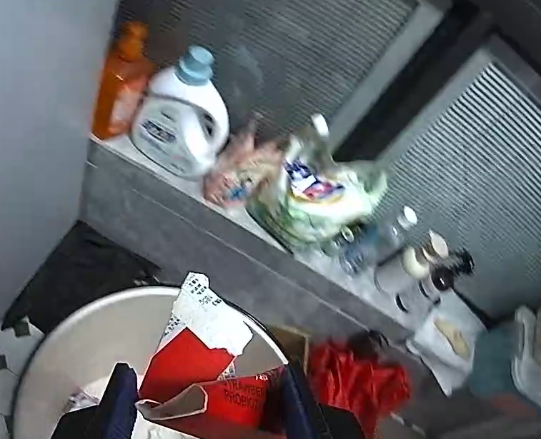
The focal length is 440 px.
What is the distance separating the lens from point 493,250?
2.765ft

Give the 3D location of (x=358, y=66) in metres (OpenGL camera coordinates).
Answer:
(0.148, 0.251, -0.681)

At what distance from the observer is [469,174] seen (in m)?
0.748

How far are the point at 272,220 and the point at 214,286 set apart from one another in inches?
12.34

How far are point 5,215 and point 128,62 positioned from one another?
324 mm

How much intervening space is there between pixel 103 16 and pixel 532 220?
824mm

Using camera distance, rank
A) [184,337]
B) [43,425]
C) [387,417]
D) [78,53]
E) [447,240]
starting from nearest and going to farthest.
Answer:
[184,337]
[43,425]
[78,53]
[447,240]
[387,417]

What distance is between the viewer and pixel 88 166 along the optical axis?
0.857 metres

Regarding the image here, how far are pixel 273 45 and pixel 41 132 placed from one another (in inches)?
15.53

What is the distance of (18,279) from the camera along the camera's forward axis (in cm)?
79.2

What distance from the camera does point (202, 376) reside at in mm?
126

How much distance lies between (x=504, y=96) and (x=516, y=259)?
379mm

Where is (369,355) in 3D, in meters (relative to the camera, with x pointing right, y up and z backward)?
(0.233, -0.306, -0.961)

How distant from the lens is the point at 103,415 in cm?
8.4

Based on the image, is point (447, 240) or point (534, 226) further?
point (447, 240)

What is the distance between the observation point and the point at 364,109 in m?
0.735

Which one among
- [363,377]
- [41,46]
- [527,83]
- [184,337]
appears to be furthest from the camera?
[363,377]

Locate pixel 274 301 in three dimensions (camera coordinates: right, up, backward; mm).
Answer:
(10, -188, -1002)

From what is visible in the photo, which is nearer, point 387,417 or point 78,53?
point 78,53

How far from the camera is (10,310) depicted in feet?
2.861

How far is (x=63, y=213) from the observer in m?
0.864

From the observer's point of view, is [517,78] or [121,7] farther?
[121,7]

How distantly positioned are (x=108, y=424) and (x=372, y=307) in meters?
0.860
